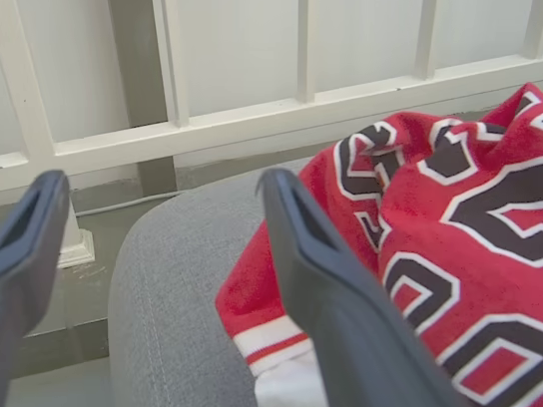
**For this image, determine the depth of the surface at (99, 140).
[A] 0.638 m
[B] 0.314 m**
A

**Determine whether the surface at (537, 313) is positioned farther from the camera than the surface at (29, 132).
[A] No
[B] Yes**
A

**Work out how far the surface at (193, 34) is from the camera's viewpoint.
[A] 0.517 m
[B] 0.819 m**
B

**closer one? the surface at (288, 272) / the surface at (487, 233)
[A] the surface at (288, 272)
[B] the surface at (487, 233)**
A

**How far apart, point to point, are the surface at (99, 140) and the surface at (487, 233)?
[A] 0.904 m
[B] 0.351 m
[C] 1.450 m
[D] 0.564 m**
D

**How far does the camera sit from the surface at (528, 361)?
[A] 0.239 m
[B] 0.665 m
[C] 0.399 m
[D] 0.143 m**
D

